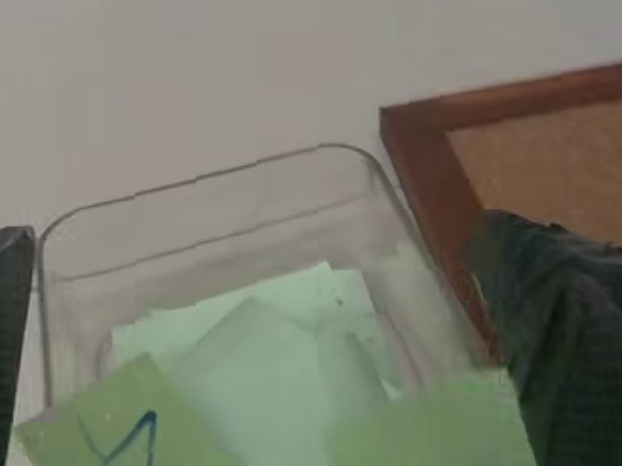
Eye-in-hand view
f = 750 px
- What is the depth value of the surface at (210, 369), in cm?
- The surface at (210, 369) sits about 20.8 centimeters away.
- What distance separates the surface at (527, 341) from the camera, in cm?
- 9.4 centimeters.
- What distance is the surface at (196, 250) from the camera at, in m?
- Approximately 0.248 meters.
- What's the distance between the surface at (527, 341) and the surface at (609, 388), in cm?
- It comes to 1.7 centimeters.
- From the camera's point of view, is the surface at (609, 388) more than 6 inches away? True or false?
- False
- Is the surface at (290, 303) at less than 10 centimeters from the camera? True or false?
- False
